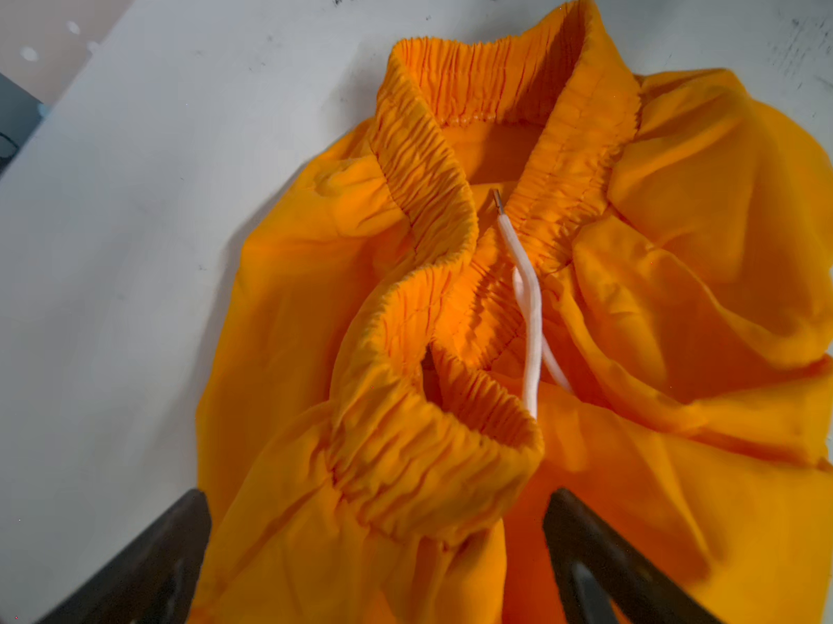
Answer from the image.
Straight-line distance, gripper fingertips to the white drawstring? Give it in centimetres. Roughly 10.9 centimetres.
